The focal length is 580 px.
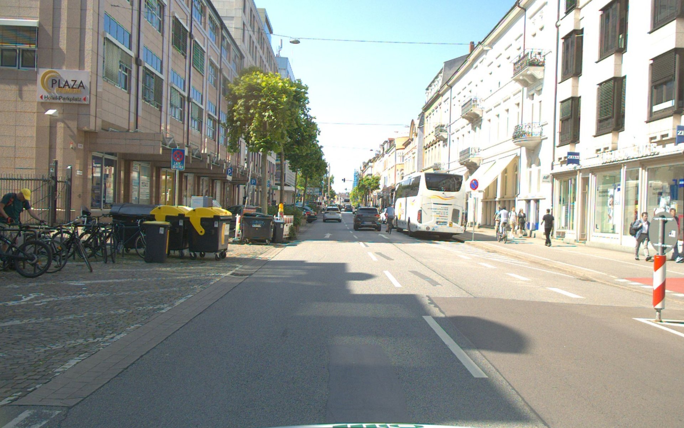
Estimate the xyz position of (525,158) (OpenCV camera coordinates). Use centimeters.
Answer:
(1149, -322, 3714)

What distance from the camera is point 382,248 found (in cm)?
2164

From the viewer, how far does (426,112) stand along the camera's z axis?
7977 centimetres

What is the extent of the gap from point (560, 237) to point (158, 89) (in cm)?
2466

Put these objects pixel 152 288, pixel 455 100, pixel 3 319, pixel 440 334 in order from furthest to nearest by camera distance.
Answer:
pixel 455 100
pixel 152 288
pixel 3 319
pixel 440 334

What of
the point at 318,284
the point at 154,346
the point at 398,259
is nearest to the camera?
the point at 154,346

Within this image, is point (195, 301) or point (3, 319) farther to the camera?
point (195, 301)

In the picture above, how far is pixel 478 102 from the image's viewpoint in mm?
49883

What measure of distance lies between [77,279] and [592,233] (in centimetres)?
2320

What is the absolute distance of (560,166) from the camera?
103ft

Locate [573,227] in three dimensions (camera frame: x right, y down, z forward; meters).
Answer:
(11.85, 0.85, 30.16)

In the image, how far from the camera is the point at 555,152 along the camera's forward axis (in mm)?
32151

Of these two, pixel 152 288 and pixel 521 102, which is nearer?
pixel 152 288

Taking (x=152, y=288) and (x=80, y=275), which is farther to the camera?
(x=80, y=275)

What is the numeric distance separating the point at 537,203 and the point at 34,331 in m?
32.5

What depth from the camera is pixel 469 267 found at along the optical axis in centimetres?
1520

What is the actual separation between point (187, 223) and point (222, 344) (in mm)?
10950

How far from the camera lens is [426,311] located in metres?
8.42

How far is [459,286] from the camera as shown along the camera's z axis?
11173mm

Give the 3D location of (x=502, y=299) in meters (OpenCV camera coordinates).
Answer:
(2.62, 1.44, 9.77)

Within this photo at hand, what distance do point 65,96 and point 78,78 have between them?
94 centimetres

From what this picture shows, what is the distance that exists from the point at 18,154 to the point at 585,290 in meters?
24.1

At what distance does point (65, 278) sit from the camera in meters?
11.4
